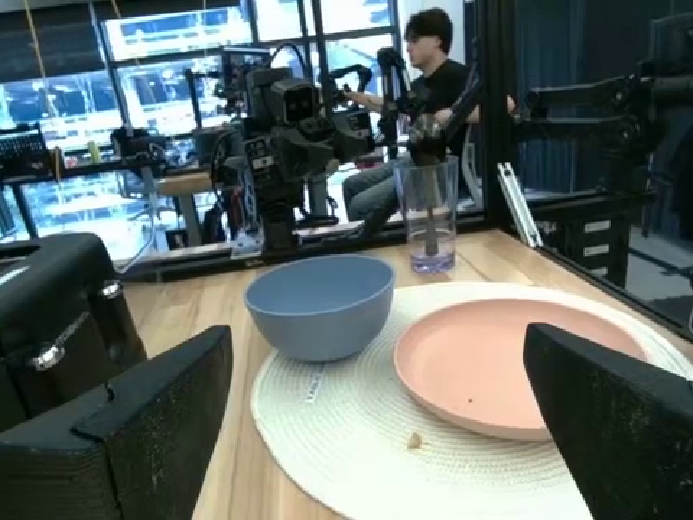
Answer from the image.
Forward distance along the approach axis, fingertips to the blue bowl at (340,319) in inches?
10.7 inches.
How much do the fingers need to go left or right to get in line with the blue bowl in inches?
Left 0.3 inches.
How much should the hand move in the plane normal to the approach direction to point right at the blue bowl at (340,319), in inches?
Left 0.3 inches; down 5.1 inches.
